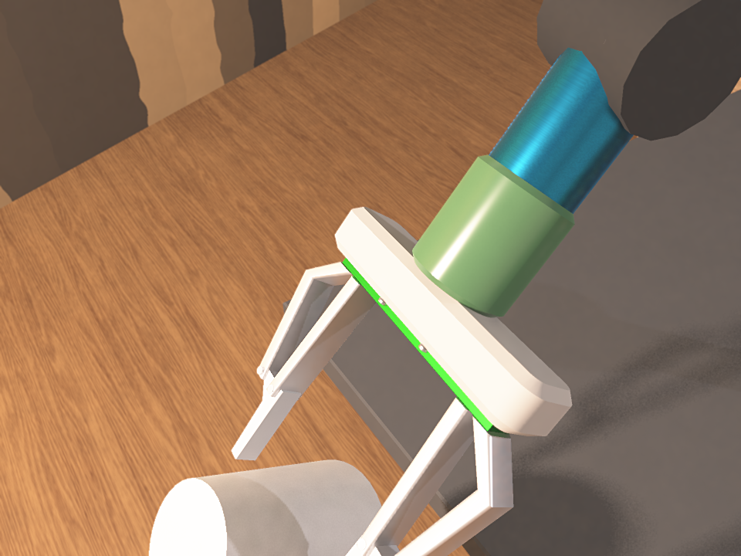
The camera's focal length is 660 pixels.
The camera is separated from pixel (468, 289) by 27 cm.
For pixel (727, 291) versus pixel (8, 292), the deeper object is pixel (8, 292).
The depth of pixel (150, 508) exceeds that of pixel (592, 91) by 117 cm.
